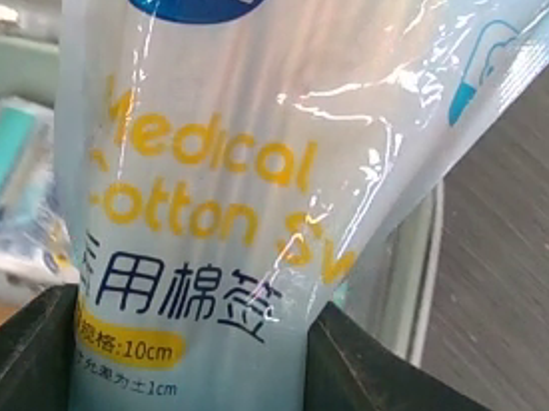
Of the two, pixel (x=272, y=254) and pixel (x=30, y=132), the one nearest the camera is pixel (x=272, y=254).
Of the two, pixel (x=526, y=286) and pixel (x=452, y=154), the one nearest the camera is pixel (x=452, y=154).
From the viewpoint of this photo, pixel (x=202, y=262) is 12.0 centimetres away.
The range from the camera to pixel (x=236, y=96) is 11.5 centimetres.
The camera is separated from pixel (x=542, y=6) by 12.1 centimetres.
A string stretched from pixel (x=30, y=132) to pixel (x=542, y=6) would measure 33.0 centimetres.
